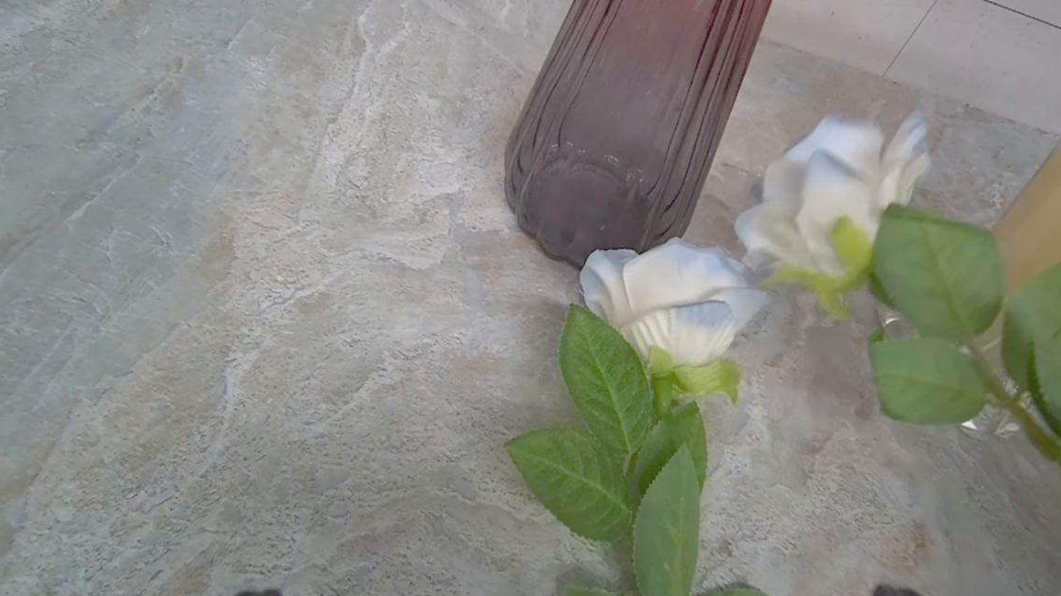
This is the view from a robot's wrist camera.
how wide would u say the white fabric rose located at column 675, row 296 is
0.062 meters

